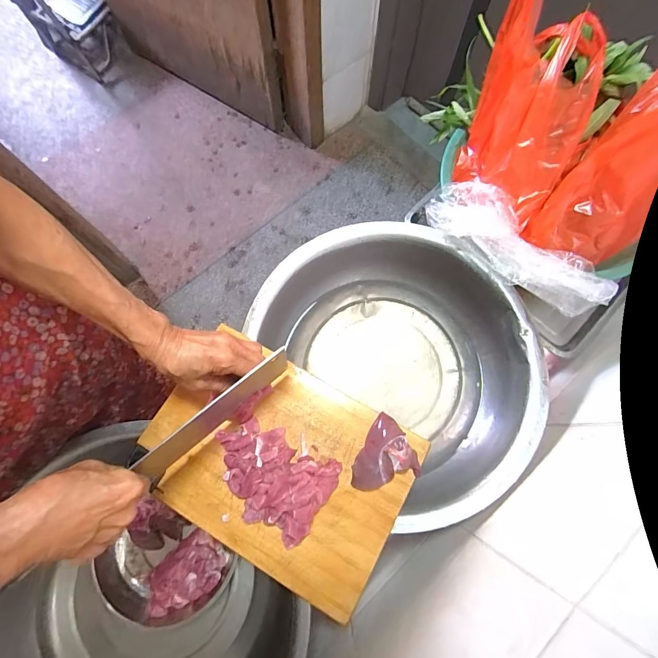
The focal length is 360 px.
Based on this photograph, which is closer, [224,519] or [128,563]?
[224,519]

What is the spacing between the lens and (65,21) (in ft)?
4.976

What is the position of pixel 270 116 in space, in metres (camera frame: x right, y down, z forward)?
(-0.227, -0.820, 1.389)

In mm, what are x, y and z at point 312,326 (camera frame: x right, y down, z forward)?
(-29, -5, 640)

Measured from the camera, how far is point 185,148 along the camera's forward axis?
1391mm

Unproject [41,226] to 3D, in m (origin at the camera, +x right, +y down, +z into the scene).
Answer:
(-0.238, -0.085, 0.298)

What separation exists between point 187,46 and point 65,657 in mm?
1633

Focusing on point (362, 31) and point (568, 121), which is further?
point (362, 31)

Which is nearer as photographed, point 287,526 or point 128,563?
point 287,526

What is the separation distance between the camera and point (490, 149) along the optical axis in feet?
1.807

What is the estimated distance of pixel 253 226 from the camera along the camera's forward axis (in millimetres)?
1307

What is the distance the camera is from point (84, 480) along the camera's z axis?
0.995 feet

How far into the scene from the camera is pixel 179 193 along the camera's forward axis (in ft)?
4.426

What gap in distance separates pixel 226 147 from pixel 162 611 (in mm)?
1427

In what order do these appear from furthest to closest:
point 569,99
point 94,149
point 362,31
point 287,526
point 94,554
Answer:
point 94,149 → point 362,31 → point 569,99 → point 287,526 → point 94,554

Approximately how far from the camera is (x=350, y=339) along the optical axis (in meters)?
0.647

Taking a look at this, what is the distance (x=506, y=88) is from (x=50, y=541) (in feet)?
2.328

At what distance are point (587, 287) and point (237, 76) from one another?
1.318 metres

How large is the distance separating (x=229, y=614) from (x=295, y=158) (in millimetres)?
1364

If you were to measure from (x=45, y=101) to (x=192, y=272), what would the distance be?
3.526ft

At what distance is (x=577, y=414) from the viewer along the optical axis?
502mm

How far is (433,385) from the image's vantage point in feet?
2.037

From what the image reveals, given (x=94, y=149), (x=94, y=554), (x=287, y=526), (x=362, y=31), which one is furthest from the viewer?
(x=94, y=149)
